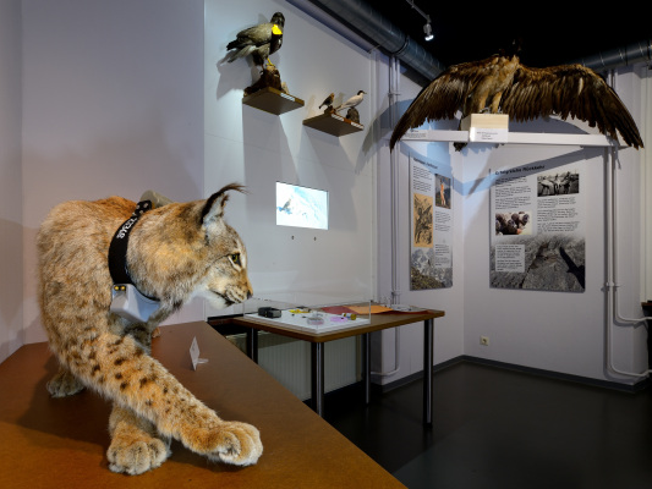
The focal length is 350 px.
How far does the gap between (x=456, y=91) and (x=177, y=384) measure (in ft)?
10.3

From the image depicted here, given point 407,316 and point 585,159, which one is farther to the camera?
point 585,159

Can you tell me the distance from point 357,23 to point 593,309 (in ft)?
12.4

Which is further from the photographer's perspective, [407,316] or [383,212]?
[383,212]

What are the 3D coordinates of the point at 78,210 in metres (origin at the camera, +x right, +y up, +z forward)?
(-0.57, 0.08, 0.78)

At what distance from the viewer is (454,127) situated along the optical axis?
186 inches

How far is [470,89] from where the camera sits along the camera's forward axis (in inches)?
116

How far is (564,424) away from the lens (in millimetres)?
2843

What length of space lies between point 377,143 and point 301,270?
64.8 inches

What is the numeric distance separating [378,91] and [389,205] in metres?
1.20

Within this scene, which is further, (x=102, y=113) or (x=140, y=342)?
(x=102, y=113)

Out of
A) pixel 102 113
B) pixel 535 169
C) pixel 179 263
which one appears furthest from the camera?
pixel 535 169

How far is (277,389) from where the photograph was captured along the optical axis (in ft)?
3.21

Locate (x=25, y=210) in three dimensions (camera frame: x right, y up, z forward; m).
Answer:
(-1.25, 0.14, 1.40)

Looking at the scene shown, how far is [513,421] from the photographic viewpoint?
2.87 metres

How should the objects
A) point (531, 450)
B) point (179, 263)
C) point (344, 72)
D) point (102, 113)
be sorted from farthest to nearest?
1. point (344, 72)
2. point (531, 450)
3. point (102, 113)
4. point (179, 263)

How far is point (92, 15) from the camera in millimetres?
1612

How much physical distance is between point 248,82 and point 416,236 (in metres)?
2.35

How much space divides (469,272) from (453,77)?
263 centimetres

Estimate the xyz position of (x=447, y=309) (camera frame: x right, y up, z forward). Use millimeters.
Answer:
(1509, -817, 4367)

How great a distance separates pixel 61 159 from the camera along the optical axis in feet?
4.91

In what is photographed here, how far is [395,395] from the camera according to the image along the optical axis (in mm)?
3411

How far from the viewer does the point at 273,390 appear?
969 mm
